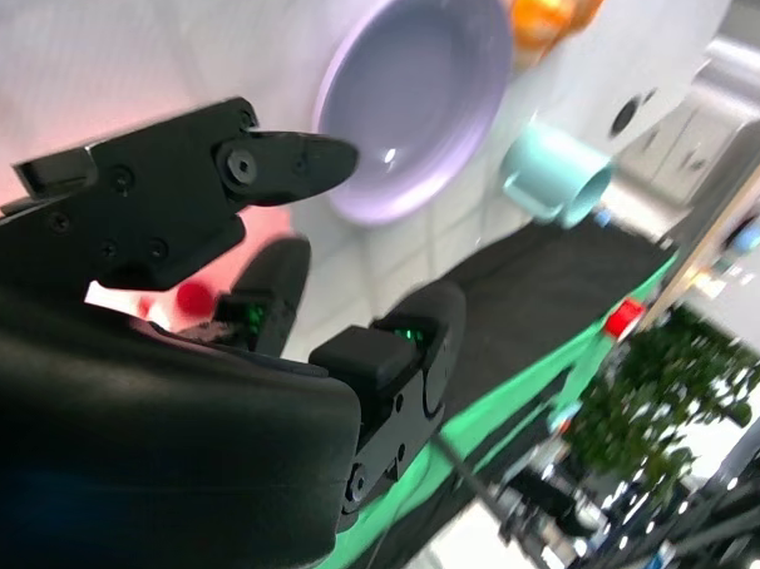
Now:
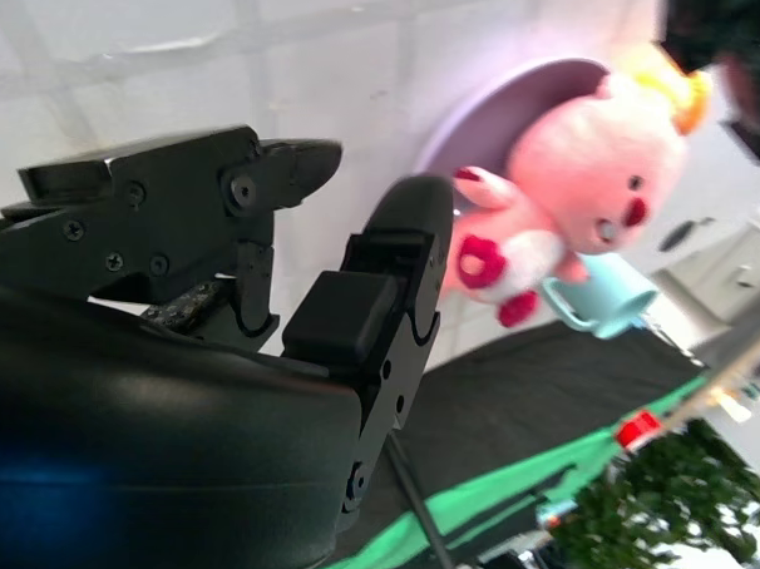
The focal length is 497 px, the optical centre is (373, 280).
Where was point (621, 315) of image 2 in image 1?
[584, 198]
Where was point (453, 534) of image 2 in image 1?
[474, 456]
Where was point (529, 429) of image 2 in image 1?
[523, 339]
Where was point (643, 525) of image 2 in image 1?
[648, 416]
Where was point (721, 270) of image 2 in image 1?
[675, 155]
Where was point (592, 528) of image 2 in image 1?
[602, 429]
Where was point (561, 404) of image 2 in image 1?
[548, 310]
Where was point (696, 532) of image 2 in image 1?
[695, 408]
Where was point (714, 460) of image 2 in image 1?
[700, 341]
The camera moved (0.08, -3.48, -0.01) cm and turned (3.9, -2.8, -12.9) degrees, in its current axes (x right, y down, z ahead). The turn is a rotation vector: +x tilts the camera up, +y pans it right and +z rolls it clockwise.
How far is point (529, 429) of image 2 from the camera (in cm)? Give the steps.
Same point in image 1: (523, 339)
Lens distortion: small
Without the rotation = (523, 339) rotated by (-3.9, 2.8, 12.9) degrees = (530, 410)
Parallax in y = 410 - 429 = -19 px
Pixels from centre = 410 - 280 = 130 px
Depth = (focal length × move down - pixels from centre × move ahead) / parallax = (497 × (-3.48) - 130 × (-0.01)) / (-19) = (-1729.56 - (-1.3)) / (-19) = -1728.26 / (-19) = 91.0 cm
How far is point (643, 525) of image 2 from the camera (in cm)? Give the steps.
Same point in image 1: (648, 416)
Lens distortion: small
Without the rotation = (648, 416) rotated by (-3.9, 2.8, 12.9) degrees = (644, 522)
Parallax in y = 522 - 525 = -3 px, too small to triangulate
Estimated depth ≈ 348.2 cm
